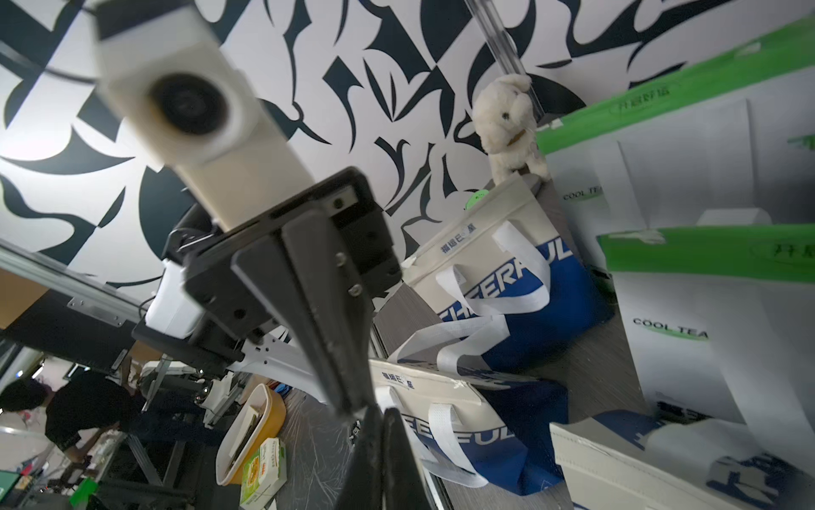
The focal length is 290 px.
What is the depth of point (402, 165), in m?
0.757
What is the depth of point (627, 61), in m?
0.520
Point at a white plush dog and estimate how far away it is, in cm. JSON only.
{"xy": [502, 109], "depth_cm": 55.6}
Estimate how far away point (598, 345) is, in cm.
41.1
